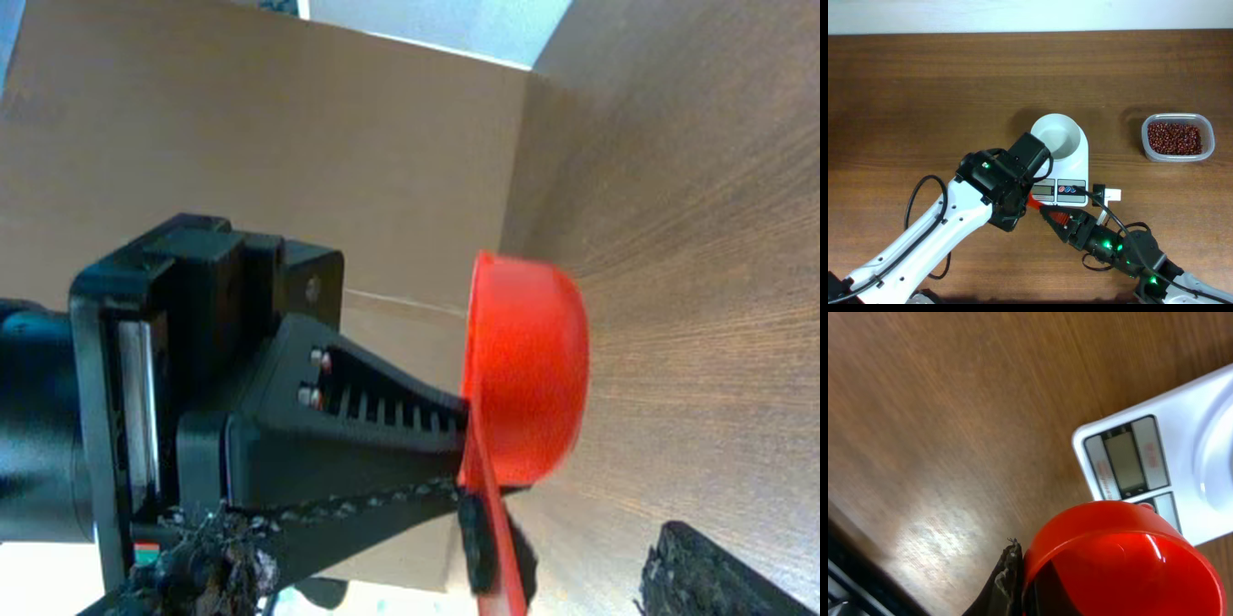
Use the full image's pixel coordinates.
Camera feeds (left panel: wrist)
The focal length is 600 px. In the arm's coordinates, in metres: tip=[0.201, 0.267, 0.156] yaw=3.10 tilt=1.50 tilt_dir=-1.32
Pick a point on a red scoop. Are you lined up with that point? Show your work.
Red scoop: at (531, 375)
Where the gripper would land if it went straight down: (504, 554)
Gap right in the image ≈ -0.007 m (measured parallel to the ground, though from here the point appears right of the landing spot)
Gap up in the image ≈ 0.049 m
Image right, in the arm's axes = (cos(yaw), sin(yaw)) = (cos(3.10), sin(3.10)) = (-0.999, 0.042)
Image up, in the arm's axes = (-sin(yaw), cos(yaw)) = (-0.042, -0.999)
Move = gap right × image right + gap up × image up = -0.007 × (-0.999, 0.042) + 0.049 × (-0.042, -0.999) = (0.005, -0.049) m
New position = tip + move = (0.201, 0.267) + (0.005, -0.049) = (0.206, 0.218) m
Length of the move = √(0.005² + (-0.049)²) = 0.049 m
Lined up (within 0.02 m)? 0.049 ≥ 0.02, so no
